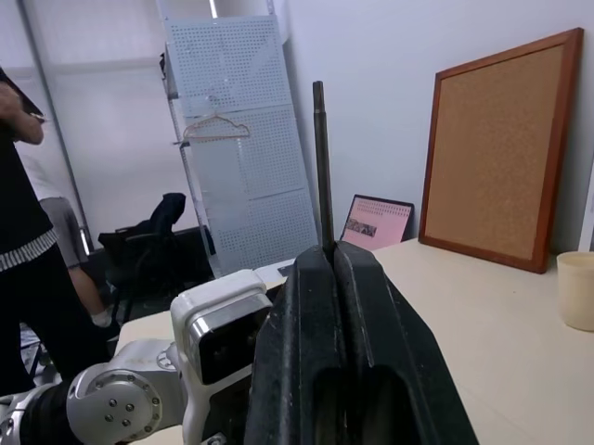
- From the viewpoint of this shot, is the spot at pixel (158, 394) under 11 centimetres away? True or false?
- false
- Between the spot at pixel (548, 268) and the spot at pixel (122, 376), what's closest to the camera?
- The spot at pixel (122, 376) is nearer.
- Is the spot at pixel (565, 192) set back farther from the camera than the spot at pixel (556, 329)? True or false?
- true
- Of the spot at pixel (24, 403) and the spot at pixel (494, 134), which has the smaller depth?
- The closer one is the spot at pixel (24, 403).
